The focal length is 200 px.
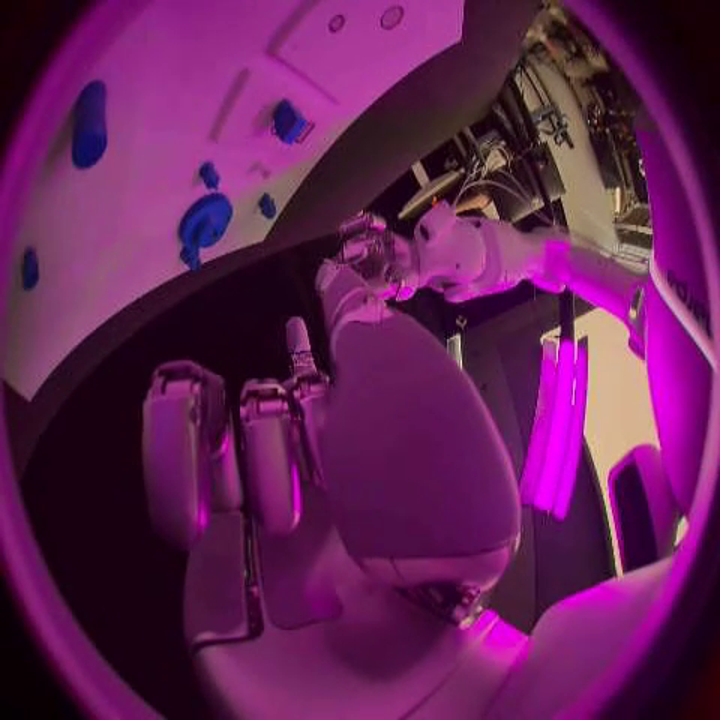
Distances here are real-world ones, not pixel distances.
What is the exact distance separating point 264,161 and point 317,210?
252mm

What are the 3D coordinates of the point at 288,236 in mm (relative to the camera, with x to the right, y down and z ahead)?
(-150, -226, 416)

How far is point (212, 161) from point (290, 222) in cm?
25.5

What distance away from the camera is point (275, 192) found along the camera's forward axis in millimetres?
229

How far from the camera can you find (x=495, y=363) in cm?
185.6

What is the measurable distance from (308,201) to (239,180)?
190 millimetres

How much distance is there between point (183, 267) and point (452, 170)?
159.7 centimetres

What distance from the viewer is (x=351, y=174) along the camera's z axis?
33.9 centimetres

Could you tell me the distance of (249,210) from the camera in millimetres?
221

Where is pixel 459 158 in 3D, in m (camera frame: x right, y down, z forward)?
(0.736, -1.127, 1.025)

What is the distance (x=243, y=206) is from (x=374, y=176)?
34.5cm

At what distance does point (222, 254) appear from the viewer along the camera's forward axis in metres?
0.25

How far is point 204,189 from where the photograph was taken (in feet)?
0.44

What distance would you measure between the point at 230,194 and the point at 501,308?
2.81m

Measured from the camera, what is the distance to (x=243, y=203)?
0.20m

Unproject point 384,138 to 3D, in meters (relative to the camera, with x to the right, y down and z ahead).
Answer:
(0.053, -0.309, 0.270)

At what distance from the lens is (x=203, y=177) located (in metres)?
0.12

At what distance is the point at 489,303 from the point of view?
2193 mm
